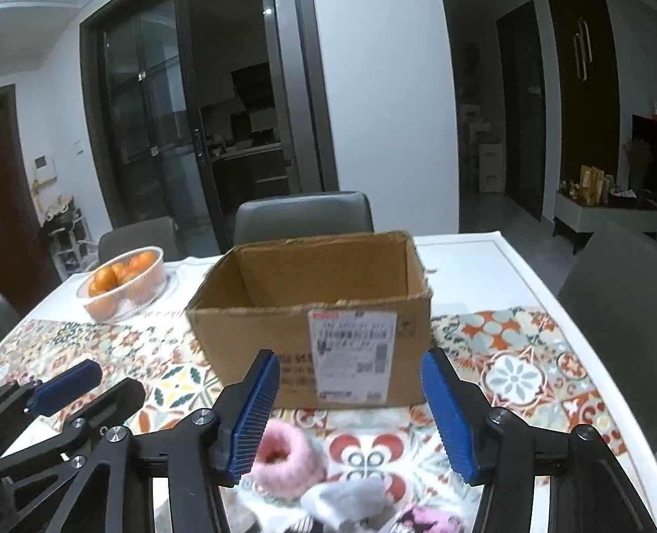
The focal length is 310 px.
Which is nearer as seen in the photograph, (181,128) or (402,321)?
(402,321)

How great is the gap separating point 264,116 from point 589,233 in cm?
351.3

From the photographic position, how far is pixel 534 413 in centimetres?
26.0

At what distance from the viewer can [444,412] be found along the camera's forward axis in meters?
0.086

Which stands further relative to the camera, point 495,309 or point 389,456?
point 495,309

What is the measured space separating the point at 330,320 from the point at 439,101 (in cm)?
133.5

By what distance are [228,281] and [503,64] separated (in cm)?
355.5

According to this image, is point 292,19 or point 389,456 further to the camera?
point 292,19

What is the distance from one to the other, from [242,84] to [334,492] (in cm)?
384.6

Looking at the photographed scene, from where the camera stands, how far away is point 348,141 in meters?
1.365

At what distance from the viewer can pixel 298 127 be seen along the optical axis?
1.517 metres

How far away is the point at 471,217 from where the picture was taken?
2.673 metres

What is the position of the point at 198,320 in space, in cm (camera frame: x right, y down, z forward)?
(-12.4, 5.0, 27.7)

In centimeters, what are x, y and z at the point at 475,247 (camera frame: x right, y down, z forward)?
(31.3, -4.2, 61.6)

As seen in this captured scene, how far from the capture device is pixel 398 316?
0.251m

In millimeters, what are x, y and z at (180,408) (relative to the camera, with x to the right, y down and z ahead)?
(-200, 186, 353)

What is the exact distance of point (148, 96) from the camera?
4.720ft

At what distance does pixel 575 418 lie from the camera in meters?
0.233

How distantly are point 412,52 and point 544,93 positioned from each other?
1.644m

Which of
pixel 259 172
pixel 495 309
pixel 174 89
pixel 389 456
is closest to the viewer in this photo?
pixel 389 456

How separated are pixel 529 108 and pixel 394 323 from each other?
3081 millimetres

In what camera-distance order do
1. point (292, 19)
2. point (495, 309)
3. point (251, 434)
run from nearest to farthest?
point (251, 434) < point (495, 309) < point (292, 19)

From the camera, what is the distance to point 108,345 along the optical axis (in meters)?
0.495
